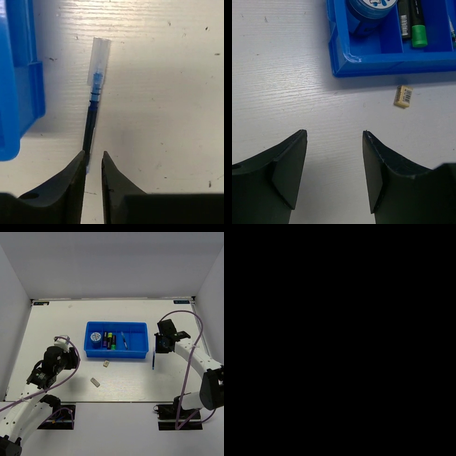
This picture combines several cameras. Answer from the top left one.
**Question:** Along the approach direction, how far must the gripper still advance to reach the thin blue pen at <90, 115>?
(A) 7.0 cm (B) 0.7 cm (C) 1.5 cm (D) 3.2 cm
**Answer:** A

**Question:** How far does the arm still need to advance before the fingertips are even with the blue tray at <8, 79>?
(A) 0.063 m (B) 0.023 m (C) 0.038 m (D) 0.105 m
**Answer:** B

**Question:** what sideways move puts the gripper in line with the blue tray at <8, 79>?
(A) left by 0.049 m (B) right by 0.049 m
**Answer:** A

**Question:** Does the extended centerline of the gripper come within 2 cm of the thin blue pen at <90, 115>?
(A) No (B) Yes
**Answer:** A

